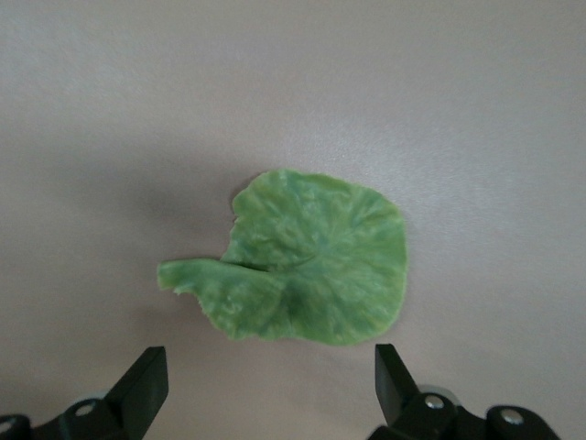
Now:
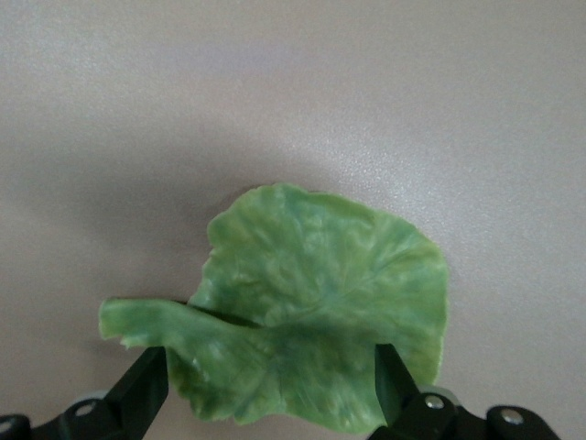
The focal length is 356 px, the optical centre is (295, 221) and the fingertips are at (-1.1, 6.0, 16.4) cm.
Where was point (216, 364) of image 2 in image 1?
[244, 300]
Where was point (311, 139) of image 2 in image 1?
[303, 135]
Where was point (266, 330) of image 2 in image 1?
[278, 274]
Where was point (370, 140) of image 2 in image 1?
[346, 133]
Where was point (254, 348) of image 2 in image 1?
[270, 288]
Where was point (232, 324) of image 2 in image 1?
[253, 271]
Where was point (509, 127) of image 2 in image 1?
[446, 118]
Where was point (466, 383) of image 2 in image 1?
[425, 306]
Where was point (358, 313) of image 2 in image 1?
[343, 259]
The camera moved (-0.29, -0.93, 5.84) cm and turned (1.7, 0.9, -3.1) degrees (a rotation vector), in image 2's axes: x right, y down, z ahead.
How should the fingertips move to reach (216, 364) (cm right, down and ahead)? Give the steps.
In image 1: (244, 300)
Lens distortion: small
With the camera's turn undone = (244, 300) rotated by (-1.7, -0.9, 3.1) degrees = (233, 308)
Disparity in y = 308 − 364 = -56 px
Pixels from centre = 308 − 221 = 87 px
Depth = (focal length × move down − pixels from centre × move ahead) ÷ disparity = (356 × (-0.93) − 87 × 5.84) ÷ (-56) = (-331.08 − 508.08) ÷ (-56) = -839.16 ÷ (-56) = 15.0 cm
Right of the camera = (x − centre x) × depth ÷ focal length = (216 − 295) × 15.0 ÷ 356 = -3.3 cm
Down from the camera = (y − centre y) × depth ÷ focal length = (364 − 221) × 15.0 ÷ 356 = 6.0 cm
Offset = (right, down, depth) − fingertips = (-3.3, 6.0, 15.0) − (-1.1, 6.0, 16.4) = (-2.2, 0.0, -1.4) cm
Would closing now pinch that exact spot? maybe
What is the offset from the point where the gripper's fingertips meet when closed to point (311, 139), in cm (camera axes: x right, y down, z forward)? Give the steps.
In image 1: (303, 135)
Lens distortion: small
With the camera's turn undone = (303, 135) rotated by (-1.7, -0.9, 3.1) degrees = (302, 147)
Disparity in x = 302 − 311 = -9 px, too small to triangulate
Depth by eye ≈ 14.8 cm
Right of the camera = (x − centre x) × depth ÷ focal length = (311 − 295) × 14.8 ÷ 356 = 0.7 cm
Down from the camera = (y − centre y) × depth ÷ focal length = (139 − 221) × 14.8 ÷ 356 = -3.4 cm
Offset = (right, down, depth) − fingertips = (0.7, -3.4, 14.8) − (-1.1, 6.0, 16.4) = (1.8, -9.4, -1.6) cm
Would closing now pinch that exact spot? no
